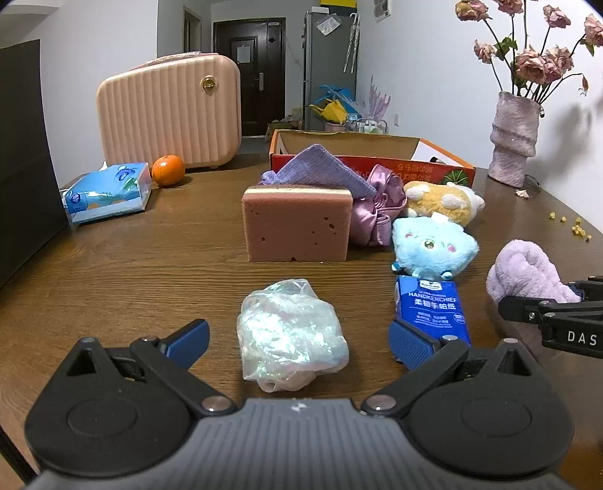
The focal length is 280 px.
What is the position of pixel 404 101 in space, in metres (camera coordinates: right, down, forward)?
(0.706, -1.011, 1.610)

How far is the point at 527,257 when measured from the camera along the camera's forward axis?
6.72 inches

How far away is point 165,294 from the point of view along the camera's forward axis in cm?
23.9

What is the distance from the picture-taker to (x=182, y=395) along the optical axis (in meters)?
0.061

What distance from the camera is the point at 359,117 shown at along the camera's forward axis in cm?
221.1

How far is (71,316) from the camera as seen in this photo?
20.3cm

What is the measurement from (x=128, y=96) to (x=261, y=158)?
1.085 ft

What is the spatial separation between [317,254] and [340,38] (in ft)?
10.141

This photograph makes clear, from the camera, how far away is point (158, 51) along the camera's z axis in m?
1.921

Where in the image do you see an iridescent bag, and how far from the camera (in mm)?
(292, 336), 143 mm

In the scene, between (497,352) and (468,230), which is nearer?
(497,352)

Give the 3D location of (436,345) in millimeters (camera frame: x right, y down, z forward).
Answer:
(52, 36, 95)

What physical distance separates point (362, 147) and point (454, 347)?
0.567 metres

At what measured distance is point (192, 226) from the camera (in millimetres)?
345

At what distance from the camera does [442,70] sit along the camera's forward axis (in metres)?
1.101

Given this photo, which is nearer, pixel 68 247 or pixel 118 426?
pixel 118 426

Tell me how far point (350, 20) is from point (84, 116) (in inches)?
117.91

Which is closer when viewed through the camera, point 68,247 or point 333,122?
point 68,247
